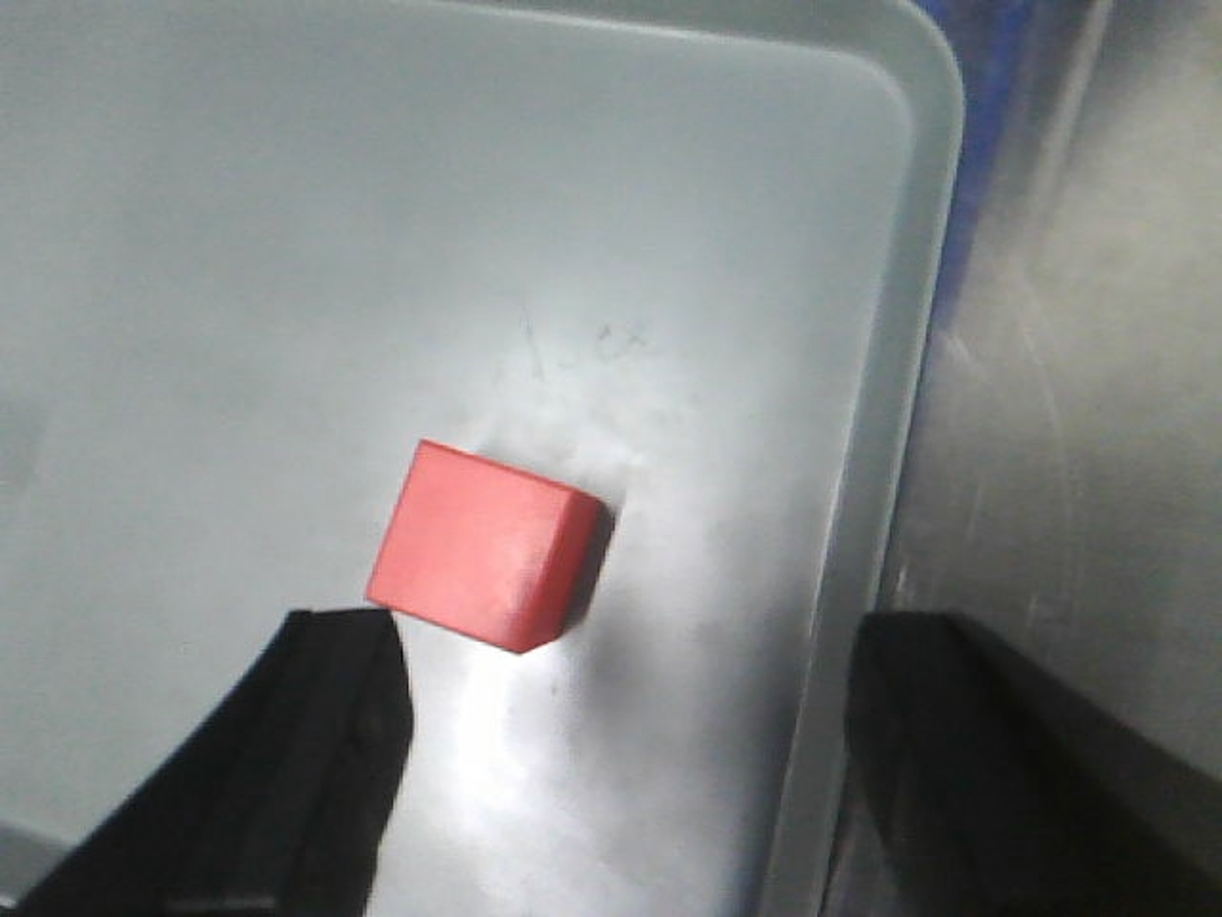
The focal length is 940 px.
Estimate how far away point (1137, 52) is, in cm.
23.3
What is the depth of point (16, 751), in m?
0.24
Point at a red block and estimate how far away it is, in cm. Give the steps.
Position in the image: (485, 543)
Edge pixels: (393, 517), (575, 581)
Apparent size = √((575 - 393)² + (581 - 517)²) = 193 px
Actual size ≈ 4.1 cm
Depth = focal length × actual size / apparent size = 940 × 4.1 / 193 = 20.0 cm
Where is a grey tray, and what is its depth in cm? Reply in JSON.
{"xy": [604, 247], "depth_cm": 24.1}
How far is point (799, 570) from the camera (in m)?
0.22
